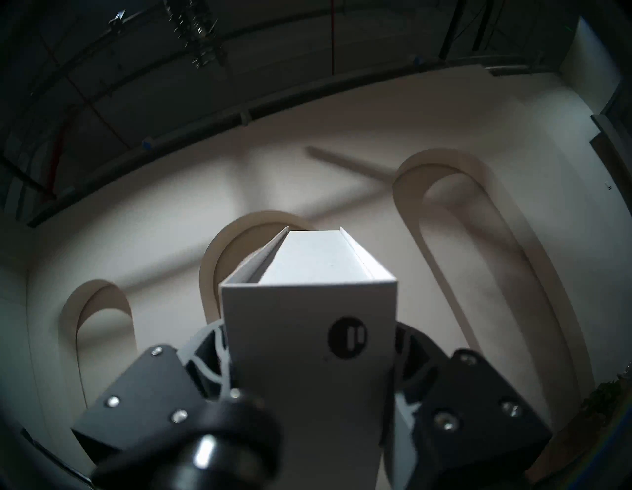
**Tell which is farther away: the surface at column 326, row 49 or the surface at column 94, row 197.**
the surface at column 326, row 49

**Tell me how far it is between the surface at column 160, row 126 and the surface at column 94, row 197.**
204 cm

**Along the viewing direction, how far away is the surface at column 156, row 133?**
328 cm

